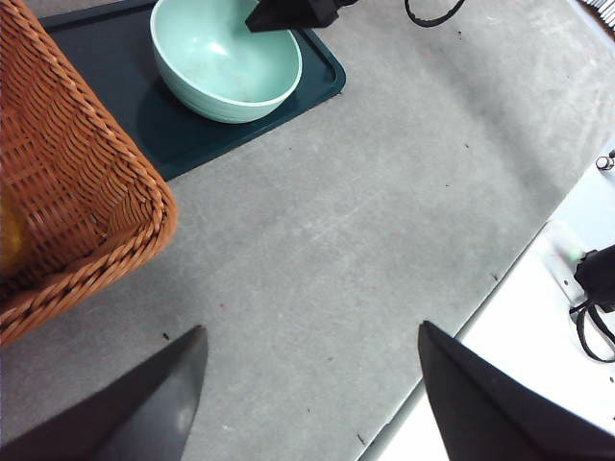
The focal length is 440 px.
> How far must the fingertips go to be at the wicker basket at (x=97, y=206), in cm? A rough figure will do.
23
